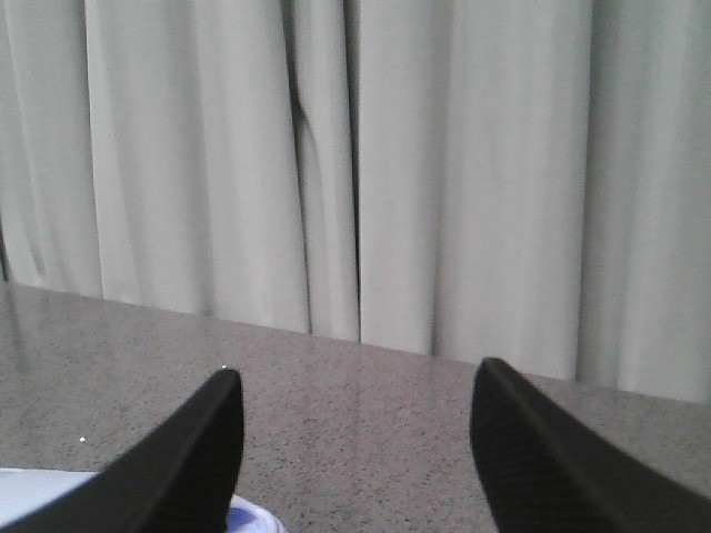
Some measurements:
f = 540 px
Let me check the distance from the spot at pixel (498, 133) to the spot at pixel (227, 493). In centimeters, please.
Close to 56.7 centimeters.
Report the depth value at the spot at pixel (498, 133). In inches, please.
Depth: 23.9 inches.
